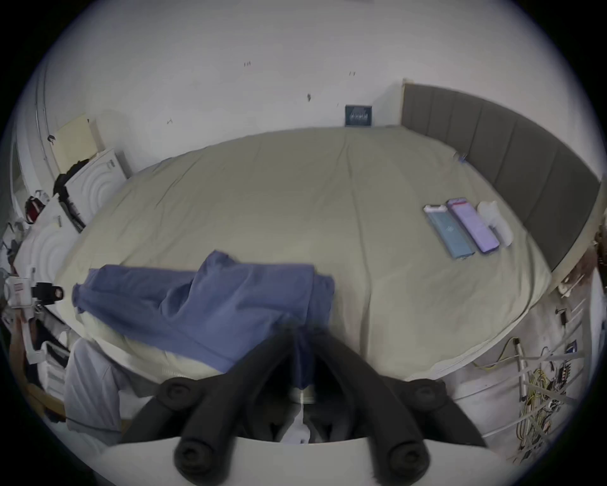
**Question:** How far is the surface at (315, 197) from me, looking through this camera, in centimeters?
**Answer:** Roughly 38 cm from the viewpoint.

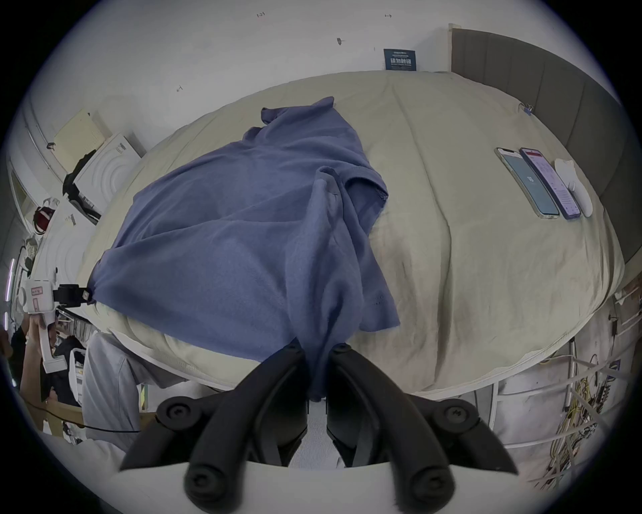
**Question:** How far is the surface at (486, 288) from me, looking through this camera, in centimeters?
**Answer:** Roughly 12 cm from the viewpoint.

